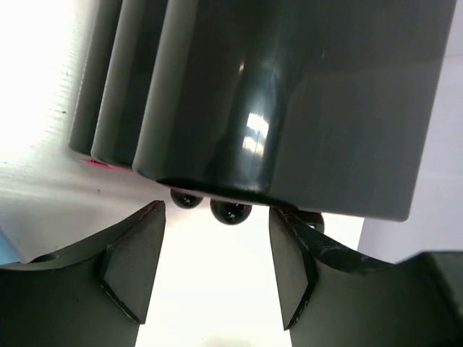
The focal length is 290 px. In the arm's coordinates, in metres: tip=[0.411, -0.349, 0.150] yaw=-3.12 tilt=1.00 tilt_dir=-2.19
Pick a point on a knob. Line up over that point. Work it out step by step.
Knob: at (230, 213)
Spot straight below the gripper: (117, 179)
Offset right in the picture ≈ 0.040 m
Offset up in the picture ≈ -0.017 m
Picture right, in the arm's axes = (cos(yaw), sin(yaw)) = (cos(-3.12), sin(-3.12)) = (-1.000, -0.022)
Picture up, in the arm's axes = (-sin(yaw), cos(yaw)) = (0.022, -1.000)
Move = offset right * picture right + offset up * picture up = 0.040 * (-1.000, -0.022) + (-0.017) * (0.022, -1.000) = (-0.040, 0.016) m
New position = tip + move = (0.411, -0.349) + (-0.040, 0.016) = (0.371, -0.333) m
Length of the move = sqrt((-0.040)^2 + 0.016^2) = 0.043 m
Already lined up (within 0.02 m)? 0.043 >= 0.02, so no
